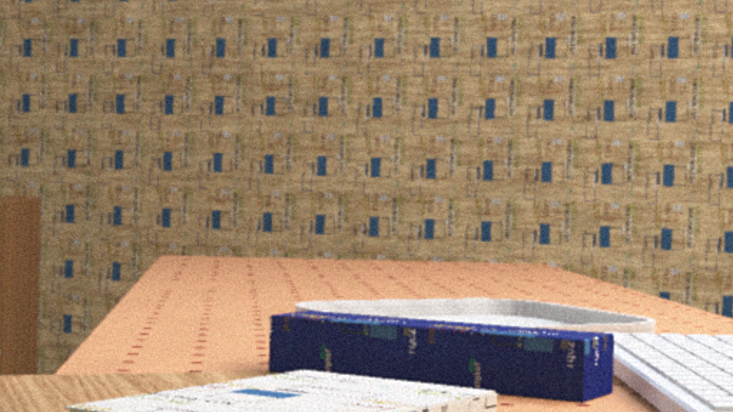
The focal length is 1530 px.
1. the camera and the box @ (447, 354) less than 20in apart?
No
2. What is the depth value of the point at (265, 302) in inches? Digits only.
56.2
3. In terms of depth, which comes first from the camera: the point at (196, 261) or the point at (433, 358)?
point at (433, 358)
